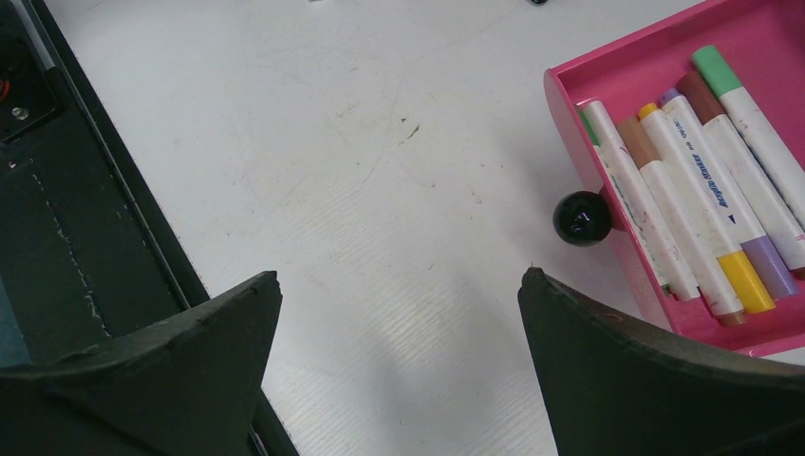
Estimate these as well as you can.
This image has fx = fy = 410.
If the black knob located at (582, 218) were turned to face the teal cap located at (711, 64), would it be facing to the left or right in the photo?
Right.
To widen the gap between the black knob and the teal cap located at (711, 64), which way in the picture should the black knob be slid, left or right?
Left.
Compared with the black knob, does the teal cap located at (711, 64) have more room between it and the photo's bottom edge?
Yes.
